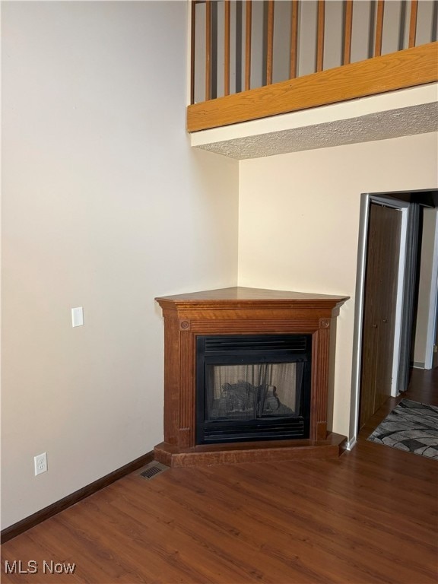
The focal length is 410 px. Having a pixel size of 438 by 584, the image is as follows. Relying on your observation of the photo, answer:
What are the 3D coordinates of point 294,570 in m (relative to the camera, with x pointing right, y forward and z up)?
(0.35, 1.93, -1.30)

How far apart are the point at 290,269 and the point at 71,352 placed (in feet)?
5.83

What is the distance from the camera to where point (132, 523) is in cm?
224

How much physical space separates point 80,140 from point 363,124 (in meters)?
1.61

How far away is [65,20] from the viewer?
2168 mm

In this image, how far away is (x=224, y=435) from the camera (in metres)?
2.98

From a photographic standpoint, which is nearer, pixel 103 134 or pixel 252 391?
pixel 103 134

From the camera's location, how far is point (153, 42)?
267 cm

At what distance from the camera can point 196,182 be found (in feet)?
10.1

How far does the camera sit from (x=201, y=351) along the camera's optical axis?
287 centimetres

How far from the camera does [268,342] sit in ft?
9.68

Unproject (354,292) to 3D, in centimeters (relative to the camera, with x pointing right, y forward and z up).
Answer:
(98, 300, 0)

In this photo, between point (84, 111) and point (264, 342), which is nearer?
point (84, 111)

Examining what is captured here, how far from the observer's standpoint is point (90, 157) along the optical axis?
2.35 meters

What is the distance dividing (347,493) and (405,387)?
226 centimetres

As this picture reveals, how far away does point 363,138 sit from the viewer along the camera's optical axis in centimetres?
273

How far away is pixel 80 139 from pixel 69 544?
2.12 meters

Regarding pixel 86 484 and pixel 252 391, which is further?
pixel 252 391

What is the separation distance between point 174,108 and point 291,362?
197cm

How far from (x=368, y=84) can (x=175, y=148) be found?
4.26ft

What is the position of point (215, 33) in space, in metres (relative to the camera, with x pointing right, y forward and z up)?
(-0.03, 3.25, 2.02)
